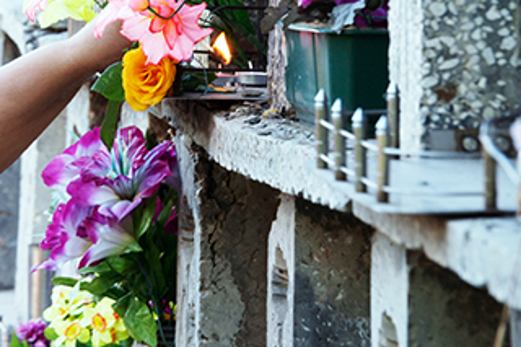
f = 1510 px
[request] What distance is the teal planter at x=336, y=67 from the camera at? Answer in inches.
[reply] Approximately 71.0in.
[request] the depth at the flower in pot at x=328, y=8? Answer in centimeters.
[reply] About 184.9cm from the camera.
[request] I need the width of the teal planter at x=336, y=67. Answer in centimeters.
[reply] Around 11.9cm, I'd say.
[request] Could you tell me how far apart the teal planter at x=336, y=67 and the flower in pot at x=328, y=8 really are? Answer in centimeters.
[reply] About 8.5cm.
